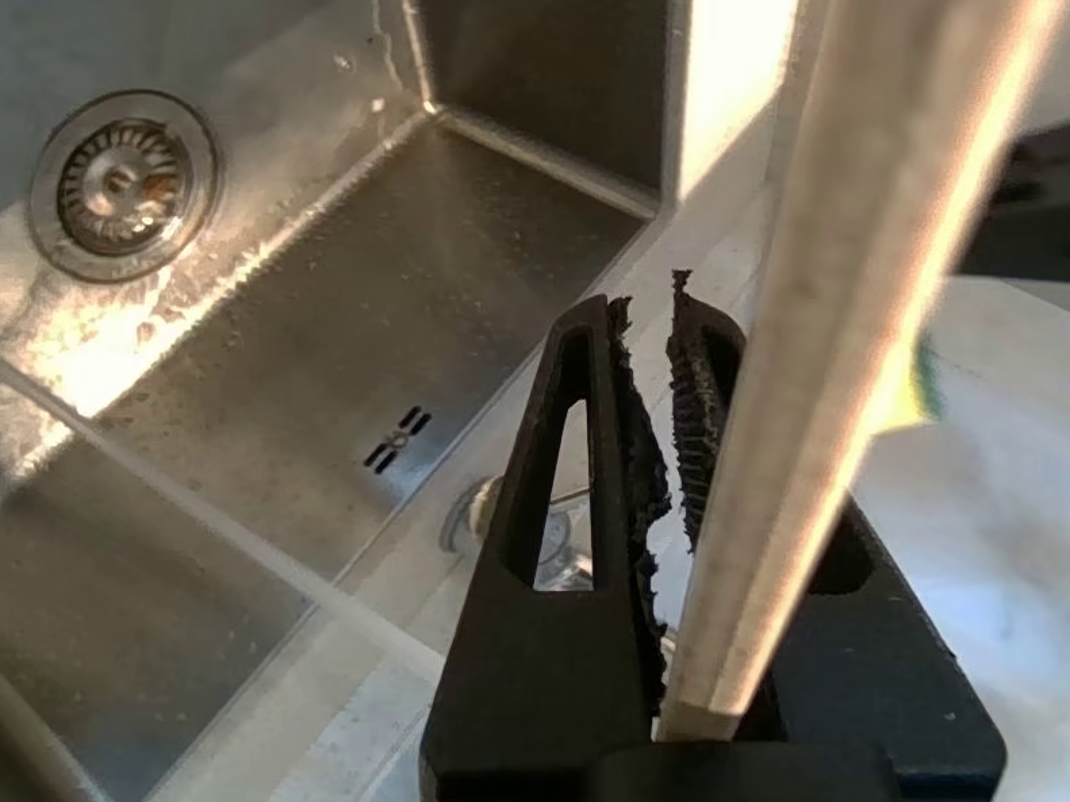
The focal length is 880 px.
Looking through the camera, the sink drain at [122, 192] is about 49.3 cm away.
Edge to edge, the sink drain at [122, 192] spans 10.6 cm.
